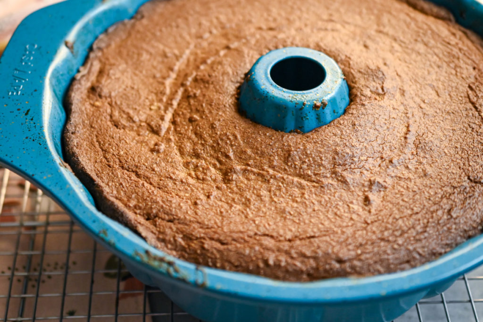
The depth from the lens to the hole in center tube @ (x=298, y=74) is 35.6 centimeters.
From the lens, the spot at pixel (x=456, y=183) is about 31.2 centimeters away.
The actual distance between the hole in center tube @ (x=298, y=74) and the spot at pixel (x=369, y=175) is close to 7.3 centimeters.
